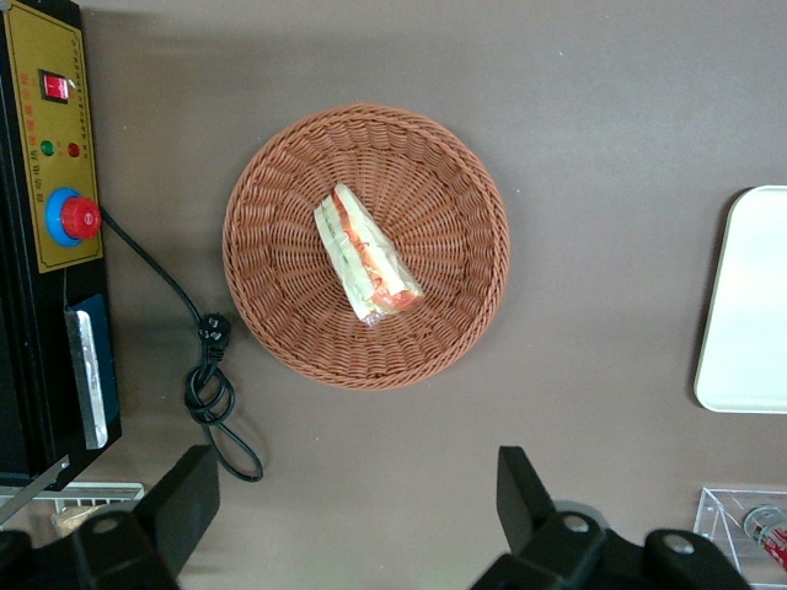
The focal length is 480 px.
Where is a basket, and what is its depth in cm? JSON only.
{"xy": [283, 332], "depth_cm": 53.0}
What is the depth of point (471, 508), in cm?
62.8
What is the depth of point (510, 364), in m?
0.57
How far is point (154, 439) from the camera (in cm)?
61.2
